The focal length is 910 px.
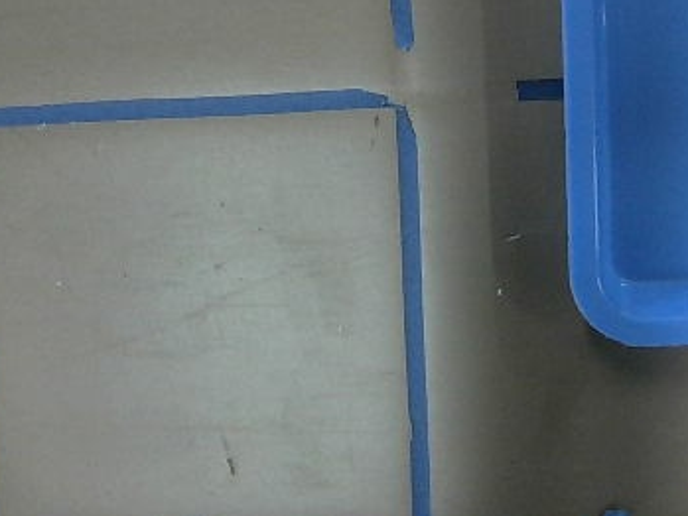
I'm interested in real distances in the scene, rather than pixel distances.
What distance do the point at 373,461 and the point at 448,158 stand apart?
0.561 ft

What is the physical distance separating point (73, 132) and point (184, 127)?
0.191 ft

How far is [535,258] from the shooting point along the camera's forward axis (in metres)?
0.469

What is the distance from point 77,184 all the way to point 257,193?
3.73 inches

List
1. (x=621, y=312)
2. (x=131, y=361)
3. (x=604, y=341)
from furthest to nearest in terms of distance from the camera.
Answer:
(x=131, y=361) > (x=604, y=341) > (x=621, y=312)

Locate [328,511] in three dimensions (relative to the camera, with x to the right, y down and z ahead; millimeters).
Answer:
(-8, 139, 514)

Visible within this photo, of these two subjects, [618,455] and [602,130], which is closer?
[602,130]

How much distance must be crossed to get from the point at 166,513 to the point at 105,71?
24.3 cm

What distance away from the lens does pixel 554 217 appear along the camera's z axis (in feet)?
1.518

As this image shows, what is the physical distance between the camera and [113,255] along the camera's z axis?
19.55 inches

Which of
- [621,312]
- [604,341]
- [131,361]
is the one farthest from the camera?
[131,361]

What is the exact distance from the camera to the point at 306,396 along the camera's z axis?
1.644 feet

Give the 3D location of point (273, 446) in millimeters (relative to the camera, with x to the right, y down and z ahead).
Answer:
(-38, 102, 510)

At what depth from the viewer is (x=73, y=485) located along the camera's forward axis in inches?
20.83

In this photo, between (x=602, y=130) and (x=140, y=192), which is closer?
(x=602, y=130)

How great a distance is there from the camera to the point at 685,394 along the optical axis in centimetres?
47.4

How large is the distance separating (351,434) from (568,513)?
0.411 feet

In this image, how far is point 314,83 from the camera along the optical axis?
0.463 meters

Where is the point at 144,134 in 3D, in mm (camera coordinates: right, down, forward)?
(-103, -64, 480)

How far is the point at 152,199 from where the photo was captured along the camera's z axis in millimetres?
487

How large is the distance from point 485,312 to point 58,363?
0.233 meters

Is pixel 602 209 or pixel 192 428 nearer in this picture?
pixel 602 209

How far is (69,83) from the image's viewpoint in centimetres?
47.9
